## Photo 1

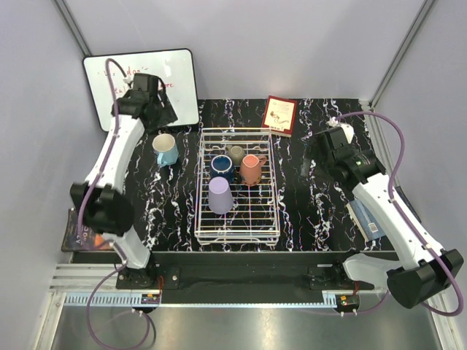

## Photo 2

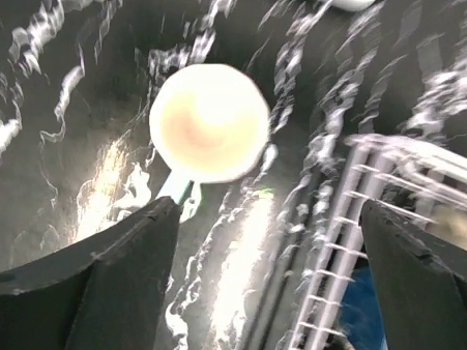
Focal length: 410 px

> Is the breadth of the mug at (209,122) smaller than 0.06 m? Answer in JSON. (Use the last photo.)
{"answer": false}
